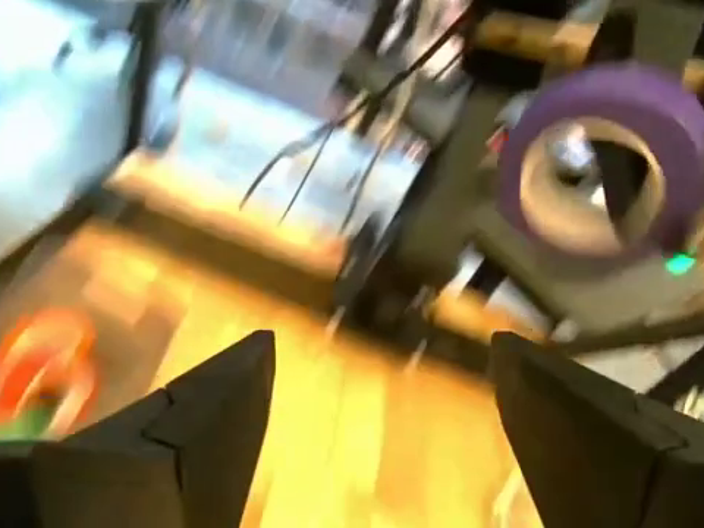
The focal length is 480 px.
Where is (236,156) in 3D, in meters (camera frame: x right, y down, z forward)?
(-0.633, -0.591, 2.588)

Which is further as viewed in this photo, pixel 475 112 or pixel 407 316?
pixel 407 316

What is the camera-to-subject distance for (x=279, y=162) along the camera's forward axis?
2682 millimetres

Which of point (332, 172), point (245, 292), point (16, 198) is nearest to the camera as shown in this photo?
point (245, 292)

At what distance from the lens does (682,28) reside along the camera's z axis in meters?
0.165

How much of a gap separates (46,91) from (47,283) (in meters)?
2.514

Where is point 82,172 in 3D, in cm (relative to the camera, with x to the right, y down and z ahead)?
(-115.9, -39.5, 199.8)

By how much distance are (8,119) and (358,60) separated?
1885 millimetres

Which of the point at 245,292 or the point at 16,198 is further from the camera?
the point at 16,198

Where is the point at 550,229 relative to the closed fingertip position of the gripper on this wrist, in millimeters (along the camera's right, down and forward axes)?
(58, -31, 47)

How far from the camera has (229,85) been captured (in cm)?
326.0

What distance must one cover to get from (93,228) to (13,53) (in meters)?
2.756

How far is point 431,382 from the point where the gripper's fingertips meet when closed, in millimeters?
482

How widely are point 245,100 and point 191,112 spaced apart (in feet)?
1.826

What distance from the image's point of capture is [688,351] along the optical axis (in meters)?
0.567

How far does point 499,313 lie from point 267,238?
0.363 metres

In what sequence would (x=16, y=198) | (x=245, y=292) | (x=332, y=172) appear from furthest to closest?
(x=332, y=172)
(x=16, y=198)
(x=245, y=292)

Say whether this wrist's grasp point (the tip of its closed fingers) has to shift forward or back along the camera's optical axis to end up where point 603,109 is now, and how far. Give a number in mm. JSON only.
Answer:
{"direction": "forward", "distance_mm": 37}

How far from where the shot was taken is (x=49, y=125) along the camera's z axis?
216.3 centimetres

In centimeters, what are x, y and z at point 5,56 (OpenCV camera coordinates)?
(-186.7, -111.7, 247.9)

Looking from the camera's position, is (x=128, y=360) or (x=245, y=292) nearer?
(x=128, y=360)

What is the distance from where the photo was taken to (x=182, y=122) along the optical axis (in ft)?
8.670

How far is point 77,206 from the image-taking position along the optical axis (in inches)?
20.93

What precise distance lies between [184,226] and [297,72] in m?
2.922

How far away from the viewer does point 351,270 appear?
62.2 centimetres

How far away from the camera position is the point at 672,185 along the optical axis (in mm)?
144

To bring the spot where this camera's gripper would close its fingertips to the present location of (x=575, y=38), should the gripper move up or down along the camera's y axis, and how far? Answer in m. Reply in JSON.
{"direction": "up", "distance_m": 0.112}
